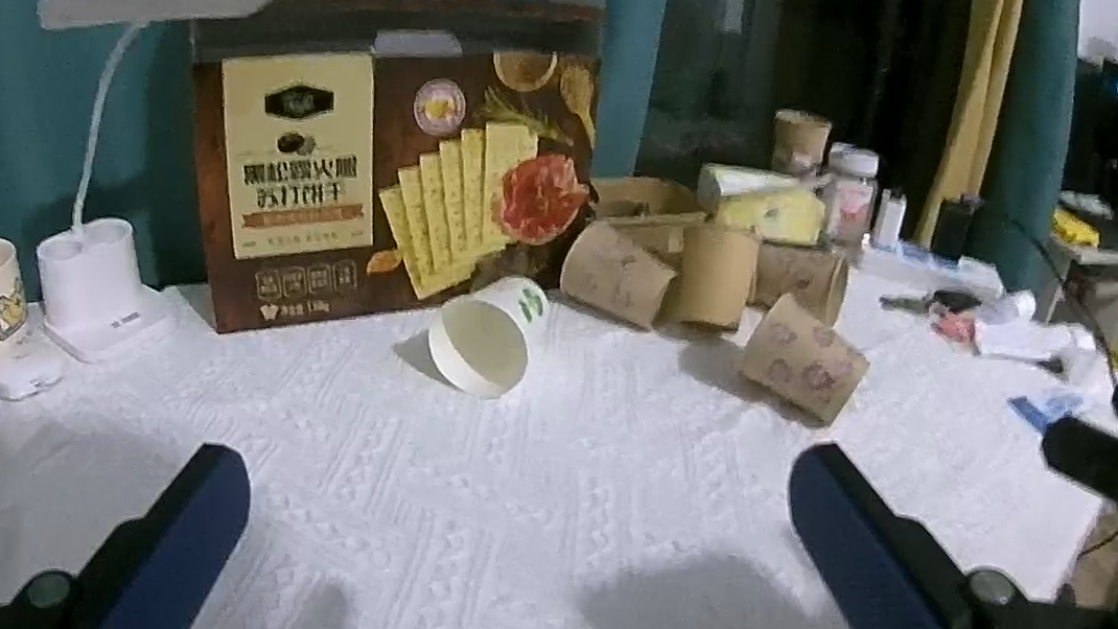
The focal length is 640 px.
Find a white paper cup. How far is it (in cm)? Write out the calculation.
Position in the image: (485, 331)
Edge pixels: (438, 311), (530, 349)
Size in the image = sqrt((530 - 438)^2 + (349 - 311)^2) = 100 px
Actual size: about 7.0 cm
Distance from the camera = focal length * actual size / size in the image = 640 * 7.0 / 100 = 44.8 cm
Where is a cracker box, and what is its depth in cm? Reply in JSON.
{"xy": [364, 176], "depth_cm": 46.9}
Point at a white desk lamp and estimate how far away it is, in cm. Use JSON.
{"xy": [96, 302], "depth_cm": 42.8}
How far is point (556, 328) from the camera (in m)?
0.524
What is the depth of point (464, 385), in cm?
44.4
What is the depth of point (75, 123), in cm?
44.1
